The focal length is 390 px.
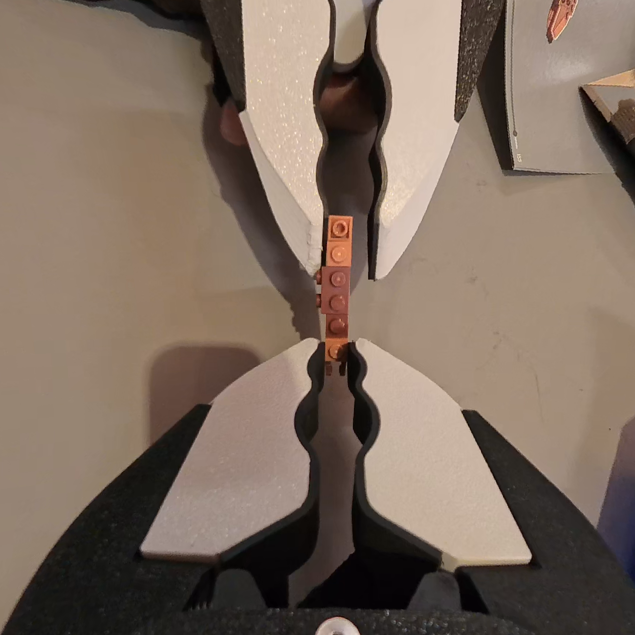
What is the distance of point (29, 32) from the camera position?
232 millimetres

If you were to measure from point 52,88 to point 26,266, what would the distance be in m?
0.098

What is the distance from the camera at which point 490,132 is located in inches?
9.93

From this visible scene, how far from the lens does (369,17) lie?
0.151 m

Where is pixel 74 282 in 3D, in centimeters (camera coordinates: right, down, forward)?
(-10.6, -1.3, 18.4)

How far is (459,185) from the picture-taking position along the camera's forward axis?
23.4 centimetres

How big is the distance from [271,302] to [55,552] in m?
0.140

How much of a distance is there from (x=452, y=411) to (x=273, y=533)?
51 mm

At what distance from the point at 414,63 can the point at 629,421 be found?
0.196 metres

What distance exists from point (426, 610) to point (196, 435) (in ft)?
0.186

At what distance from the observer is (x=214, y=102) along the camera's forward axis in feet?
0.760

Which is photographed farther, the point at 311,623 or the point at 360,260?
the point at 360,260

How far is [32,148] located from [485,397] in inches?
9.75

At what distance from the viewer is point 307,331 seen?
18.9 centimetres

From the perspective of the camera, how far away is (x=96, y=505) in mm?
70

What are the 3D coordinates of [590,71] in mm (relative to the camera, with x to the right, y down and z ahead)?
(177, -155, 269)

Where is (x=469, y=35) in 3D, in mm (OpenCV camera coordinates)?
(48, -86, 134)

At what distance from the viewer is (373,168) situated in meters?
0.145

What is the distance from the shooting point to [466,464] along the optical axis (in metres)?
0.076
